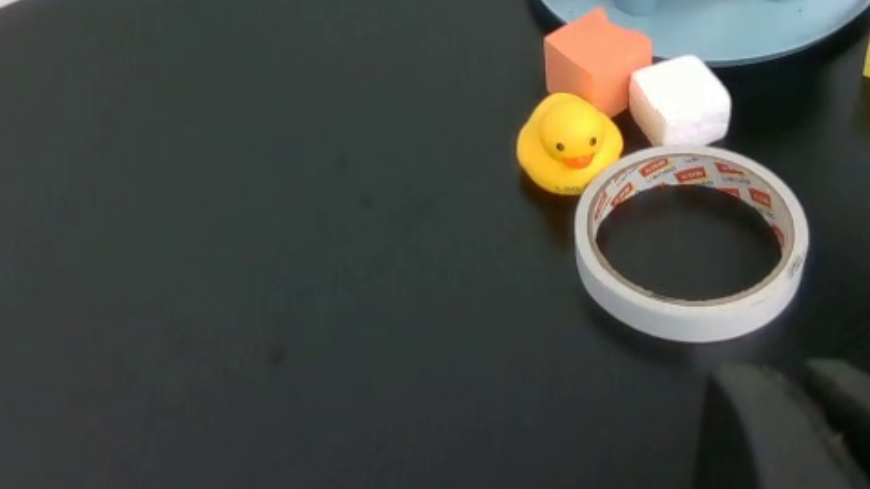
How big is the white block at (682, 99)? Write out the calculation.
True span ≈ 4.4 cm
Edges: (629, 102), (730, 97)
Span in the image = √((730 - 629)² + (102 - 97)²) = 101 px
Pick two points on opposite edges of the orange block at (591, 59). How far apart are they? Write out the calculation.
True span ≈ 4.3 cm
Edges: (548, 36), (628, 80)
Span in the image = √((628 - 548)² + (80 - 36)²) = 91 px
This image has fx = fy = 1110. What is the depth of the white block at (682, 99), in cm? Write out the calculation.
Distance = focal length · true span / span in the image = 1110 · 4.4 / 101 = 48.4 cm
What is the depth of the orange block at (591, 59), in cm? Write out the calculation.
Distance = focal length · true span / span in the image = 1110 · 4.3 / 91 = 52.5 cm
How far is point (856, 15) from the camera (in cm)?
54.4
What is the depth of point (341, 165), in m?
0.539
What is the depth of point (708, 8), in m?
0.572
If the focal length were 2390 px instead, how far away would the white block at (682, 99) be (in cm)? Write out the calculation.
Distance = focal length · true span / span in the image = 2390 · 4.4 / 101 = 104.1 cm
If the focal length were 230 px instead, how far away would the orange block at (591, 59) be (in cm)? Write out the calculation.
Distance = focal length · true span / span in the image = 230 · 4.3 / 91 = 10.9 cm
